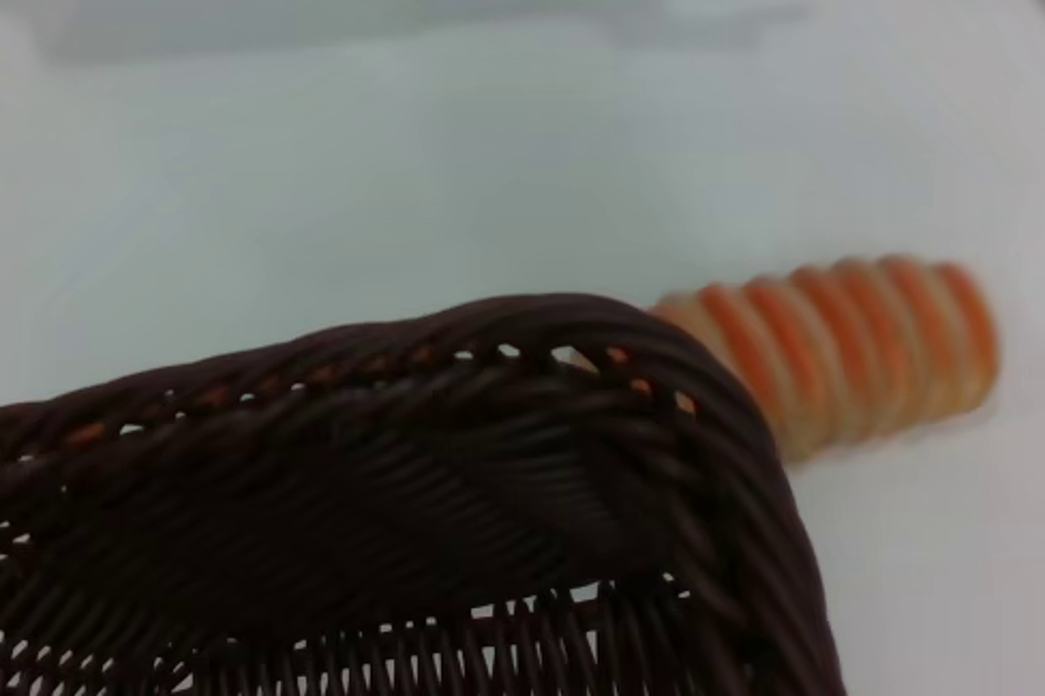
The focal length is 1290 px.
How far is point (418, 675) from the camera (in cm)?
33.5
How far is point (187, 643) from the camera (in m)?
0.34
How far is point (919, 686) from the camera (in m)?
0.39
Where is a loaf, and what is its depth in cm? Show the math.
Pixel: (840, 348)
Opposite edges: (813, 265), (854, 443)
Span in the image = sqrt((854 - 813)^2 + (443 - 265)^2) = 183 px
Physical span ≈ 5.9 cm
Distance = focal length * physical span / span in the image = 1290 * 5.9 / 183 = 41.6 cm
